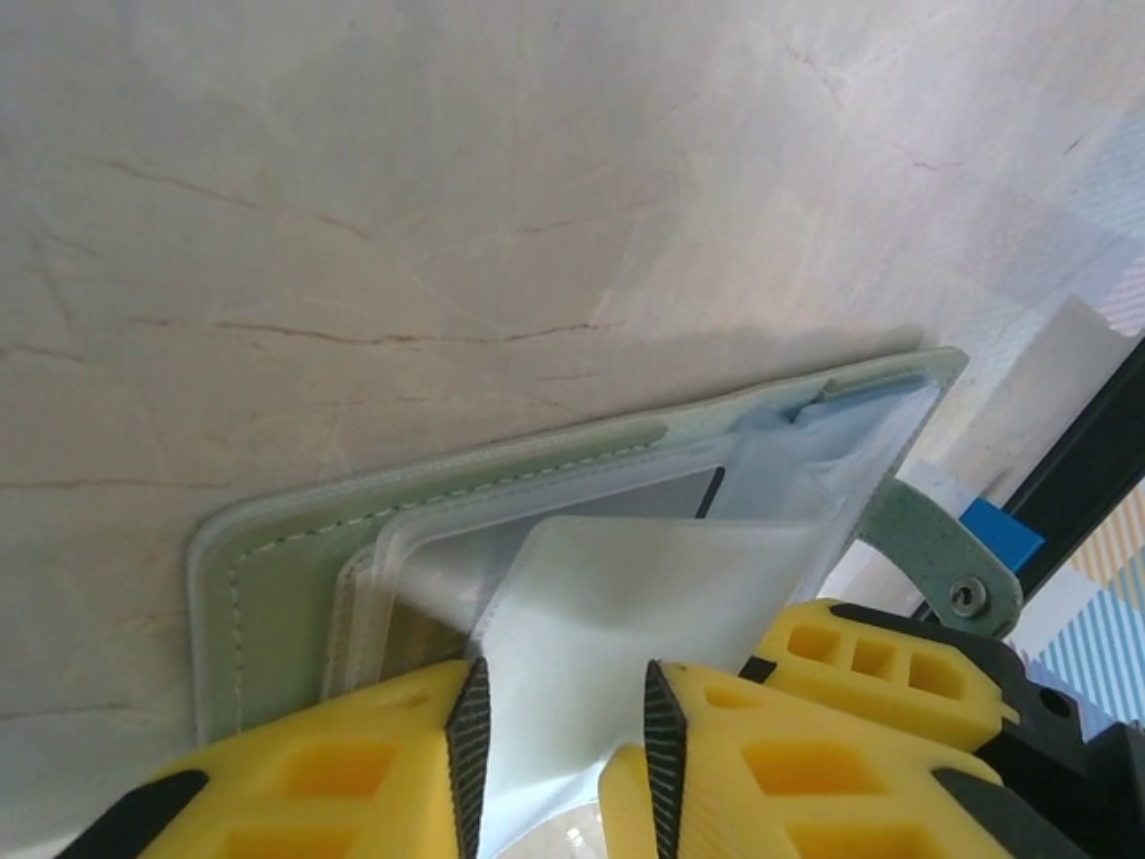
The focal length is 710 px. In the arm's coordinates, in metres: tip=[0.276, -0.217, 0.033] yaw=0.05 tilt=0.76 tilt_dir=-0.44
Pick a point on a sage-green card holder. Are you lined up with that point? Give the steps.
Sage-green card holder: at (269, 573)
Where the gripper would land if lowered straight down: (522, 645)
Offset right in the image ≈ -0.024 m
Offset up in the image ≈ 0.033 m
Image right, in the arm's axes = (cos(yaw), sin(yaw)) = (cos(0.05), sin(0.05)) = (0.999, 0.050)
Image up, in the arm's axes = (-sin(yaw), cos(yaw)) = (-0.050, 0.999)
Move = offset right × image right + offset up × image up = -0.024 × (0.999, 0.050) + 0.033 × (-0.050, 0.999) = (-0.026, 0.032) m
Target = tip + move = (0.276, -0.217) + (-0.026, 0.032) = (0.250, -0.185) m
Length of the move = √((-0.026)² + 0.032²) = 0.041 m
Lined up (within 0.02 m)? 0.041 ≥ 0.02, so no
